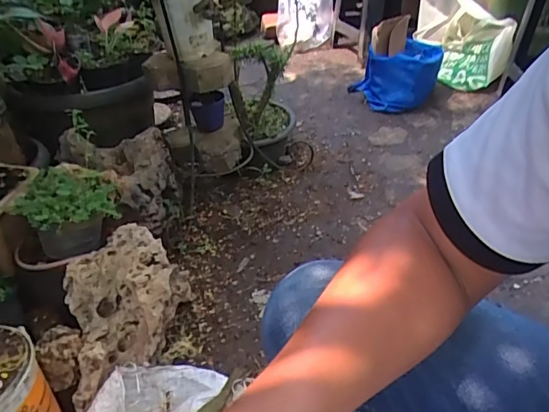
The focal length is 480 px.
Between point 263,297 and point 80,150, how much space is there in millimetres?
502

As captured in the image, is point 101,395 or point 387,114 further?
point 387,114

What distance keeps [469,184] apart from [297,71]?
6.211 feet

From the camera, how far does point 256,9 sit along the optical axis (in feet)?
7.74

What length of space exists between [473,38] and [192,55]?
1.31 metres

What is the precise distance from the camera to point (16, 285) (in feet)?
2.73

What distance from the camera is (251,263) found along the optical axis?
1.10 meters

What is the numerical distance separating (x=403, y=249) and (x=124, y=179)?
71.5 cm

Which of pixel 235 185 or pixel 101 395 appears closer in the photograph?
pixel 101 395

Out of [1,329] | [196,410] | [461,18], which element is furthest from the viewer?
[461,18]

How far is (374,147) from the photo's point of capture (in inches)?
61.62

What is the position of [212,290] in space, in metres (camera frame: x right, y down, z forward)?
(-0.134, 0.182, 1.034)

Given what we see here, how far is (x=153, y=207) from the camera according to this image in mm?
1048

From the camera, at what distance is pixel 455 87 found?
73.36 inches

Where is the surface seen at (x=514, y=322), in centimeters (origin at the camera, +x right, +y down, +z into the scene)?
(21.9, 10.6, 44.0)

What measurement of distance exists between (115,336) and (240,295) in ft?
1.03

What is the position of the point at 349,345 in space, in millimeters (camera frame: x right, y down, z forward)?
(45, 84, 289)

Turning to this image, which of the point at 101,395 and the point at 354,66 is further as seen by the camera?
the point at 354,66

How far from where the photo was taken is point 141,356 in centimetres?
75.7

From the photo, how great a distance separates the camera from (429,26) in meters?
1.94

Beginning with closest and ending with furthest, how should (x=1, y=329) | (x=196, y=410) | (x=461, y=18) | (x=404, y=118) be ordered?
(x=1, y=329), (x=196, y=410), (x=404, y=118), (x=461, y=18)

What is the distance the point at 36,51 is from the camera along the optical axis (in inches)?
42.76

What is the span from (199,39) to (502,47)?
120.7 centimetres
